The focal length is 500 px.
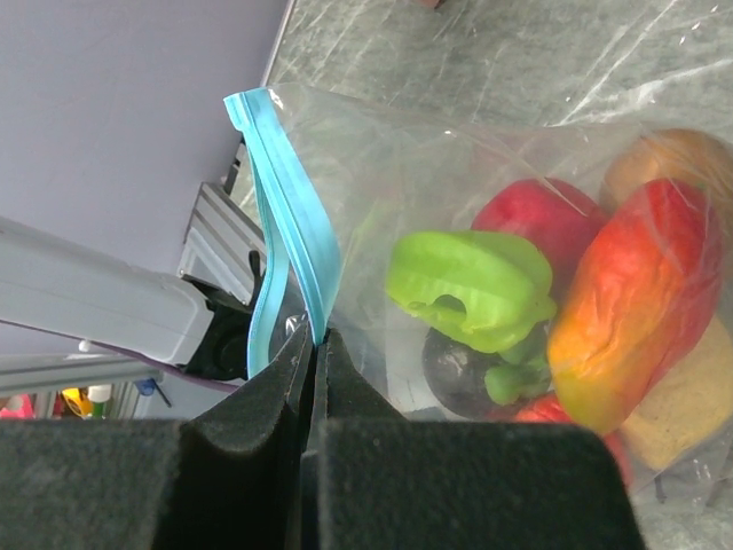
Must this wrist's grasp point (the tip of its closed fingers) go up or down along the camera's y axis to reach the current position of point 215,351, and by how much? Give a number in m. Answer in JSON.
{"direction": "down", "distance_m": 0.042}

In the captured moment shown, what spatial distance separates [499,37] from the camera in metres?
0.37

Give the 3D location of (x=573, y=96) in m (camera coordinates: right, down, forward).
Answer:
(0.137, -0.119, 0.337)

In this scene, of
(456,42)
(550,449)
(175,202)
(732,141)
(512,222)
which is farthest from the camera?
(175,202)

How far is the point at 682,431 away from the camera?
244mm

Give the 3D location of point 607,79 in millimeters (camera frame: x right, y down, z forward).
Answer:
(153, -124, 323)

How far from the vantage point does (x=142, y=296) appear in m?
0.34

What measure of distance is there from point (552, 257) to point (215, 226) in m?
0.50

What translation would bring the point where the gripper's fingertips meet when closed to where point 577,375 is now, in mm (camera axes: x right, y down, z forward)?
(101, 23, 60)

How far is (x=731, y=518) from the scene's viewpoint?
27.5 cm

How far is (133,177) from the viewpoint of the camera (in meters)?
0.61

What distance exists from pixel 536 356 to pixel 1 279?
307 millimetres

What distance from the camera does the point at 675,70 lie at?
0.977 ft

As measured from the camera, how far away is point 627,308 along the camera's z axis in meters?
0.20

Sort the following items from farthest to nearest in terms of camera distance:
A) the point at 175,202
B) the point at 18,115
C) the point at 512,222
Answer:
the point at 175,202 > the point at 18,115 > the point at 512,222

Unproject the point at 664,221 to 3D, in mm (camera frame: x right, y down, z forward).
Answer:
(122, -22, 211)

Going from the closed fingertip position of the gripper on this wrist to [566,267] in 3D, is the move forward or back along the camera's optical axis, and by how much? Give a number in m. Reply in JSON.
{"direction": "forward", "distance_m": 0.079}

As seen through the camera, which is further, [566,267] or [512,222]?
[512,222]

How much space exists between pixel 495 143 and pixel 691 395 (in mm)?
200

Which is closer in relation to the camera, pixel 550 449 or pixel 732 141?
pixel 550 449

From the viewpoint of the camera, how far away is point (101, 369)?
0.69 meters

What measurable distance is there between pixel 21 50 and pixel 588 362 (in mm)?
563

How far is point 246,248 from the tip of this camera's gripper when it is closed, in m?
0.47

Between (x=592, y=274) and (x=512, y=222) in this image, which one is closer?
(x=592, y=274)

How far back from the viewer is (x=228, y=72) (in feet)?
1.99

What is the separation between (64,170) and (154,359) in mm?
318

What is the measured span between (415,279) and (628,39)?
21.6 centimetres
